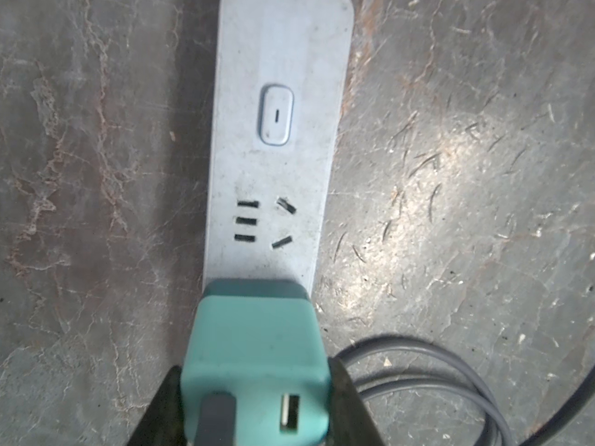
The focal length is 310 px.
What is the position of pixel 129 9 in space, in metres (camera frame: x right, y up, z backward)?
(-0.063, 0.075, -0.104)

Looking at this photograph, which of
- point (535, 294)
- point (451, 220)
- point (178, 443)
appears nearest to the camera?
point (178, 443)

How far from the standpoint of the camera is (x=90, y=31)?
10.3 cm

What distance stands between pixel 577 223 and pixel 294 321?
16.3 cm

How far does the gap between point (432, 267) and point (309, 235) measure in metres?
0.081

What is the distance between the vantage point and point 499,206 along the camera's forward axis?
16.4 centimetres

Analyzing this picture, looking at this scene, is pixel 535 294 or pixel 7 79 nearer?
pixel 7 79

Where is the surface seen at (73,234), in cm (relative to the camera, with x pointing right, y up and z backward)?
(-10.0, -0.5, -12.4)

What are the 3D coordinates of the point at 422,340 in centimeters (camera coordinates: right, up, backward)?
(6.5, -5.9, -18.1)

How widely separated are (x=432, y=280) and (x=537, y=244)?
55 millimetres

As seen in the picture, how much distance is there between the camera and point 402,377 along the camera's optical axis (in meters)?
0.187

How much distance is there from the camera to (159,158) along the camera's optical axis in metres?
0.122

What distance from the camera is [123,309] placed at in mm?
140

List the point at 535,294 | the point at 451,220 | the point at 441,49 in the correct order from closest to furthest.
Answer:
1. the point at 441,49
2. the point at 451,220
3. the point at 535,294

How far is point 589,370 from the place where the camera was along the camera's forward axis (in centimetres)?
21.2

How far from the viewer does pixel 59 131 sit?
4.35 inches

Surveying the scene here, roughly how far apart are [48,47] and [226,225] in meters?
0.093

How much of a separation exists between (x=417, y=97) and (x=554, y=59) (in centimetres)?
6.0

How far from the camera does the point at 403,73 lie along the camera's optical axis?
5.29 inches

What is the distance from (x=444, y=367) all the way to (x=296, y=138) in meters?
0.155

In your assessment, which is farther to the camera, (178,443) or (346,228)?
(346,228)

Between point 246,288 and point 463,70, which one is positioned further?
point 463,70

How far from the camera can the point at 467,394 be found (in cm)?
19.8
